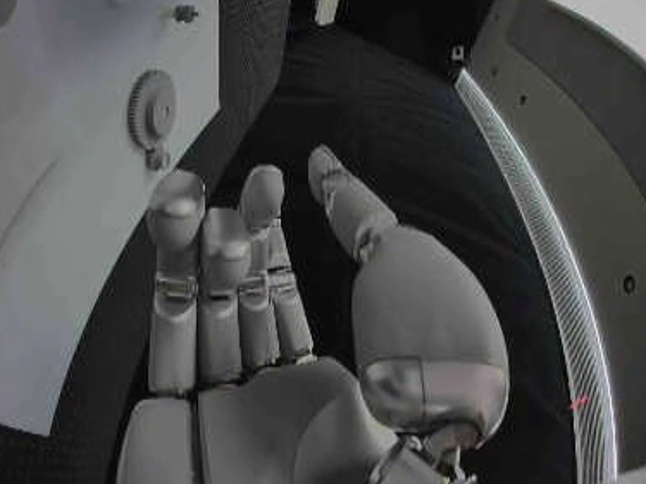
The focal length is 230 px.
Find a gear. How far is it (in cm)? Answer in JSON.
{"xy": [149, 107], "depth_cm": 16.6}
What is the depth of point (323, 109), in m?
1.271
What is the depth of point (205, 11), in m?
0.210
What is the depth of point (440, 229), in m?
1.000
